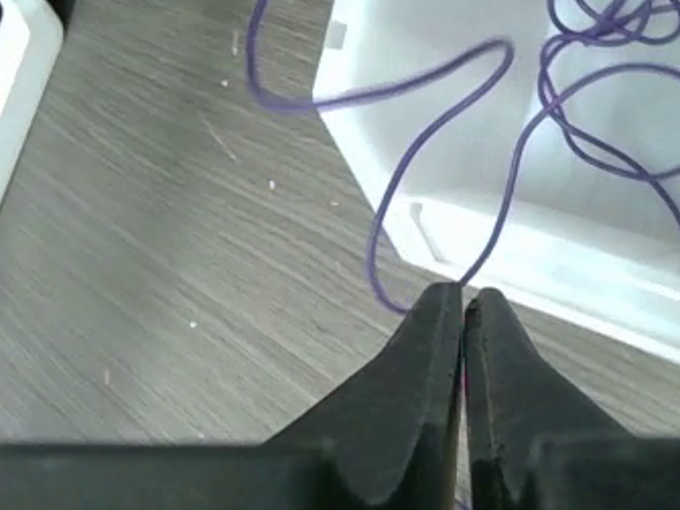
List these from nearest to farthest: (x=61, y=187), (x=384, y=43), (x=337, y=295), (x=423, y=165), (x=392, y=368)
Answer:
(x=392, y=368) < (x=384, y=43) < (x=423, y=165) < (x=337, y=295) < (x=61, y=187)

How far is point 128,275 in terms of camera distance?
42.1 cm

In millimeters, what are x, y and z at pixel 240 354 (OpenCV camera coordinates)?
(-37, 39, 362)

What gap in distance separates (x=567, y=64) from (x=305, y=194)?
12.3 cm

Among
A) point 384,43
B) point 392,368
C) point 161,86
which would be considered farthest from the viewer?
point 161,86

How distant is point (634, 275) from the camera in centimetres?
19.3

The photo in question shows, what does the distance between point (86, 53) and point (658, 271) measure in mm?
352

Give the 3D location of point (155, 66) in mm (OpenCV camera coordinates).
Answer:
(-83, -87, 416)

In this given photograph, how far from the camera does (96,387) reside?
17.18 inches

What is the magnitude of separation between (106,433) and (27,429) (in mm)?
75

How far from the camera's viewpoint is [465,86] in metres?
0.243

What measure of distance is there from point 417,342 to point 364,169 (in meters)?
0.123

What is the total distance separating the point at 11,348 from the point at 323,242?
0.243 m

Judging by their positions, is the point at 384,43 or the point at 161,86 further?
the point at 161,86

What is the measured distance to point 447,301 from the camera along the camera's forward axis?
134 mm

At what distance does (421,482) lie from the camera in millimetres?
73

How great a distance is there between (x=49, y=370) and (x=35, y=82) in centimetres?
14.9

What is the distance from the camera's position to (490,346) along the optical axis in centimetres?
11.0

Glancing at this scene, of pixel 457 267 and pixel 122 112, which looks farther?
pixel 122 112

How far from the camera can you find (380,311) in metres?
0.308

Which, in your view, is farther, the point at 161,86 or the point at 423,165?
the point at 161,86

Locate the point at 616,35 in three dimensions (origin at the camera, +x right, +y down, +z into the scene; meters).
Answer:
(0.079, -0.063, 0.240)

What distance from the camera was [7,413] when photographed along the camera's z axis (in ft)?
1.632
